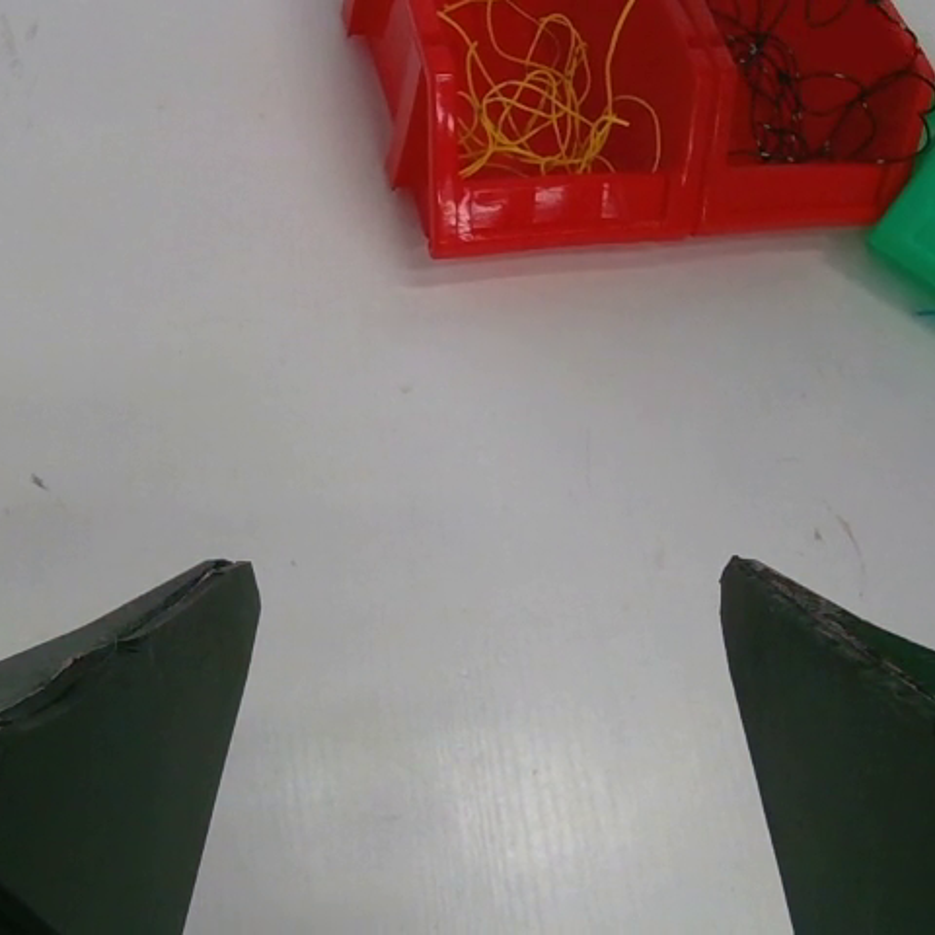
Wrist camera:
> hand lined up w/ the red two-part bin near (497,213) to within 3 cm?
no
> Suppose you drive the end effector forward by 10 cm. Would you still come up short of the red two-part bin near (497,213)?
yes
